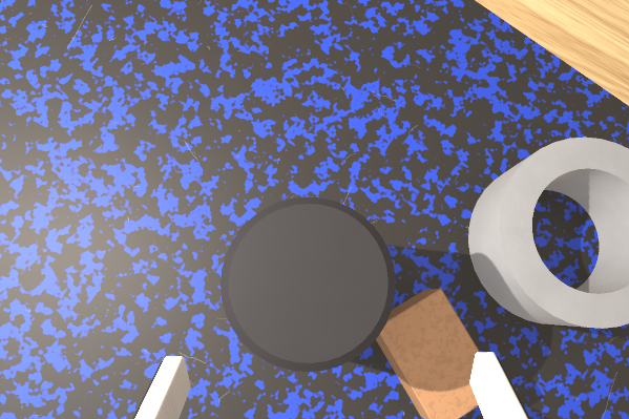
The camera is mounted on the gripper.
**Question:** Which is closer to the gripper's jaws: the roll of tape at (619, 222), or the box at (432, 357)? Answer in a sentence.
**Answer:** Considering the roll of tape and the box, the one nearest the gripper tips turns out to be the box.

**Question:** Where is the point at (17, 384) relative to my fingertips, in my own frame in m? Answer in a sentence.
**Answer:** Measured from the fingertips in the gripper frame, the point at (17, 384) lies 0.196 m to the left, 0.108 m down and 0.104 m forward.

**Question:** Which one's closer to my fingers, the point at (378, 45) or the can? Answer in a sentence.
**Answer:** If you compare the point at (378, 45) and the can, the one nearest the gripper jaws is the can.

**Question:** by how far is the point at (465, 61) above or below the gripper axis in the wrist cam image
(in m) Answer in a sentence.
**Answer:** On the wrist cam picture, the point at (465, 61) is away from where the fingers aim, vertically, by 0.067 m up.

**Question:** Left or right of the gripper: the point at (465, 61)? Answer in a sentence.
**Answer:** In this image, the point at (465, 61) sits on the gripper's right.

